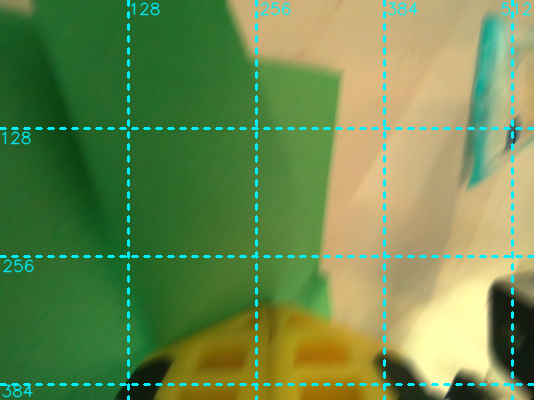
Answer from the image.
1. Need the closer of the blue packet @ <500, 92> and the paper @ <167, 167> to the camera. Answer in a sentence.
Of the blue packet @ <500, 92> and the paper @ <167, 167>, the lower depth value goes to the paper.
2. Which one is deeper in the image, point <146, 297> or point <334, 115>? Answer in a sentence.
Between point <334, 115> and point <146, 297>, the object deeper in the scene is point <334, 115>.
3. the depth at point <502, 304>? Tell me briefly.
The camera is separated from point <502, 304> by 127 millimeters.
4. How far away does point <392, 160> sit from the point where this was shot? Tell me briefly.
The range from the camera to point <392, 160> is 129 millimeters.
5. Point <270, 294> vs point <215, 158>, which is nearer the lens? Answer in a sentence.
In the depth comparison of point <270, 294> and point <215, 158>, the closer one is point <215, 158>.
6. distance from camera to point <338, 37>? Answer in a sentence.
Relative to the camera, point <338, 37> sits at a depth of 90 millimeters.
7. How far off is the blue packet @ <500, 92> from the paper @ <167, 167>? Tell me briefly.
The paper @ <167, 167> and the blue packet @ <500, 92> are 212 millimeters apart.
